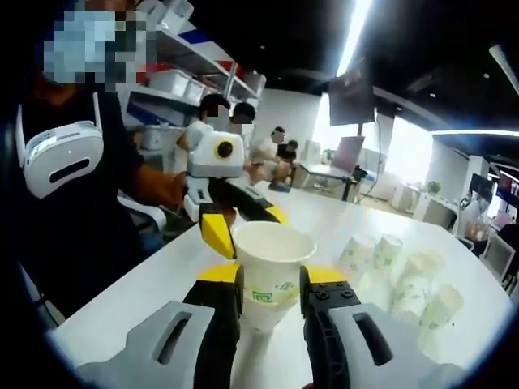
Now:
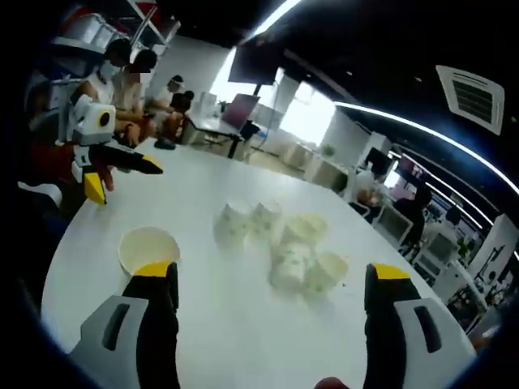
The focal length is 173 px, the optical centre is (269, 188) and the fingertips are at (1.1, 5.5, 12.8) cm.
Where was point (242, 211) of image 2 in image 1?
[366, 245]
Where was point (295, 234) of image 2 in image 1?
[417, 268]
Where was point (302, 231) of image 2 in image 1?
[422, 265]
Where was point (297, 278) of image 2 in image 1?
[415, 314]
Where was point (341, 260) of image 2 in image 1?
[458, 294]
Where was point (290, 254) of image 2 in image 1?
[411, 288]
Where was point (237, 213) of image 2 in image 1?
[361, 246]
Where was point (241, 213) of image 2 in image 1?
[365, 247]
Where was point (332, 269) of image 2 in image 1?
[450, 303]
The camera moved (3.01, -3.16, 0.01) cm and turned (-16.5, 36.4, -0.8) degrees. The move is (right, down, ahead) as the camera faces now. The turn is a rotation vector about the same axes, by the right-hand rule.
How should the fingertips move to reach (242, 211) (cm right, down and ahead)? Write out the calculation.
In image 1: (366, 245)
Lens distortion: too large to triangulate
Depth ≈ 32.1 cm
Right of the camera ≈ -5.1 cm
Down from the camera ≈ 4.5 cm
Offset = (right, down, depth) − fingertips = (-5.1, 4.5, 32.1) − (1.1, 5.5, 12.8) = (-6.2, -1.0, 19.3) cm
Between the fingers? no
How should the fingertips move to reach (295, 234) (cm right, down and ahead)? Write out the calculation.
In image 1: (417, 268)
Lens distortion: too large to triangulate
Depth ≈ 34.0 cm
Right of the camera ≈ 5.2 cm
Down from the camera ≈ 9.5 cm
Offset = (right, down, depth) − fingertips = (5.2, 9.5, 34.0) − (1.1, 5.5, 12.8) = (4.1, 4.0, 21.2) cm
Between the fingers? no
